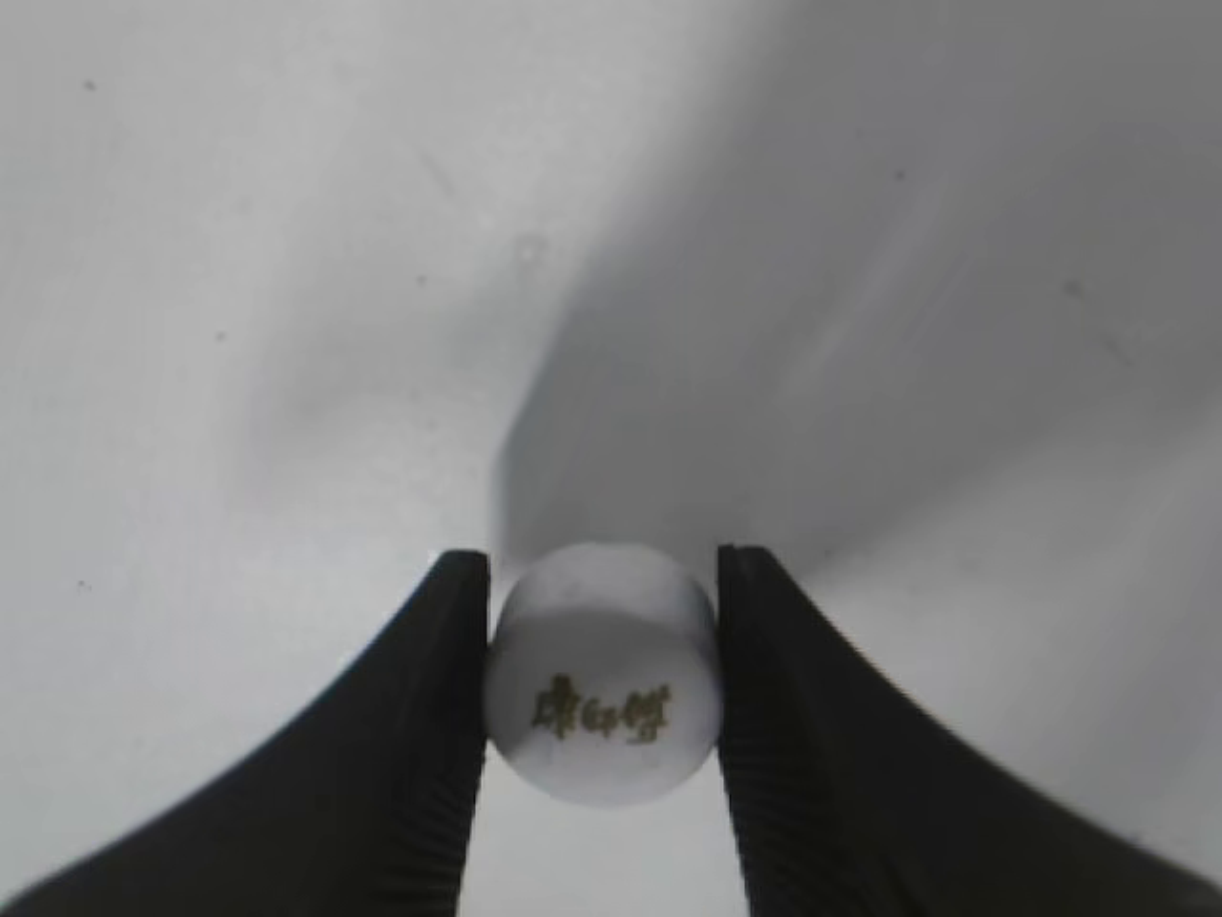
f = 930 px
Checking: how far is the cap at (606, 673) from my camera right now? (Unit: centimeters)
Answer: It's about 10.4 cm away.
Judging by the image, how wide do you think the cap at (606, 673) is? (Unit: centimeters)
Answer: That'd be about 2.6 cm.
